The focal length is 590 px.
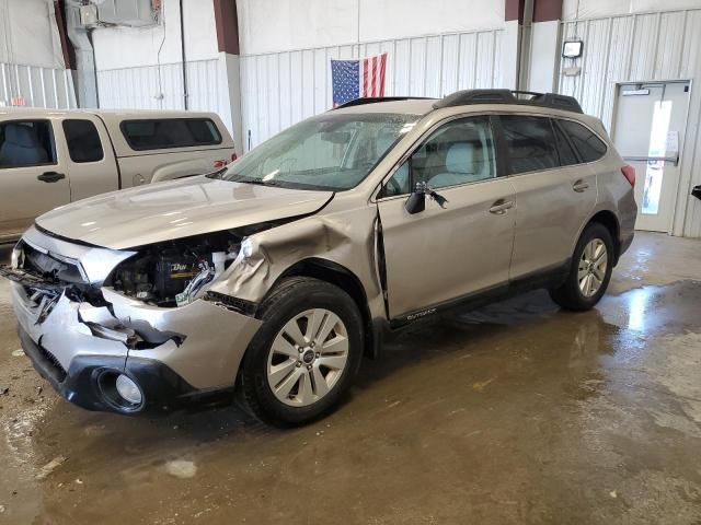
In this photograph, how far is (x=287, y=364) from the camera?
110 inches

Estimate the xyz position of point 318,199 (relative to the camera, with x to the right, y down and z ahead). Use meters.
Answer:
(-0.16, -0.32, 2.96)

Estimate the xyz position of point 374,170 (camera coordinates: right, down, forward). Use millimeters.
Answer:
(128, -503, 3199)

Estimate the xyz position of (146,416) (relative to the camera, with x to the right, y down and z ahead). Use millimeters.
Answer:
(-886, 667, 2551)

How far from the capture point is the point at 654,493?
8.21ft

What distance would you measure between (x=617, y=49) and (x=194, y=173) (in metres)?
6.19

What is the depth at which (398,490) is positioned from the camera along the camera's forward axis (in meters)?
2.51

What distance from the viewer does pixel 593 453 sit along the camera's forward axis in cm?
280

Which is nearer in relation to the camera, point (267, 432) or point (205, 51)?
point (267, 432)

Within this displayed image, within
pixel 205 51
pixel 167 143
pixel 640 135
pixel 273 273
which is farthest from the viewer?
pixel 205 51

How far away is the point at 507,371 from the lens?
3.71 meters

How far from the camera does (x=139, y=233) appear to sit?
98.6 inches

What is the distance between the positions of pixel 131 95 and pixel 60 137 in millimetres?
7889

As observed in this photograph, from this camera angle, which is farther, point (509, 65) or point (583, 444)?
point (509, 65)

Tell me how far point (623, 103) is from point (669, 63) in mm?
774

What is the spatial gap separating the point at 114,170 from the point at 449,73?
565 cm

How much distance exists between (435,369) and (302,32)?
29.3 feet

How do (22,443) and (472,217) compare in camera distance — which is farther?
(472,217)

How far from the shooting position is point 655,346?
4.16 m

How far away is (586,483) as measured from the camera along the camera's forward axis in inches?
101

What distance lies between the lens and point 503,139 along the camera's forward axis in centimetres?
387

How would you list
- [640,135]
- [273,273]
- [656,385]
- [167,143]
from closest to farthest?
[273,273] < [656,385] < [167,143] < [640,135]

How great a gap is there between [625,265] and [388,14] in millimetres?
6000
